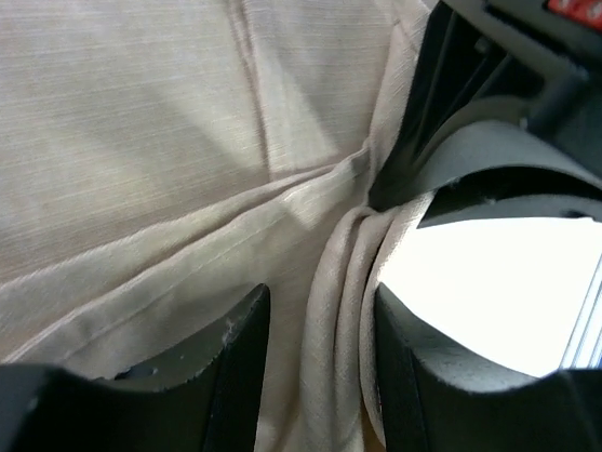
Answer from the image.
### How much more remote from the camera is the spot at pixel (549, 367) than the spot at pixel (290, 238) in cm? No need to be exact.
13 centimeters.

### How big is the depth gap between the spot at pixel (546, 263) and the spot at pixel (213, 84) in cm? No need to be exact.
14 centimeters.

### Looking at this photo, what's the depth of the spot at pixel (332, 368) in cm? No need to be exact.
15 centimeters.

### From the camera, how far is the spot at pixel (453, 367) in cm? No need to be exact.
7 centimeters.

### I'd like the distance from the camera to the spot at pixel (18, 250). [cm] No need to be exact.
11 centimeters.

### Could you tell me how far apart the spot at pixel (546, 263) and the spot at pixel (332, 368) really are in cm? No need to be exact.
20 centimeters.

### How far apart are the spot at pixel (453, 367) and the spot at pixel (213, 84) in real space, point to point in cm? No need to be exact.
11 centimeters.

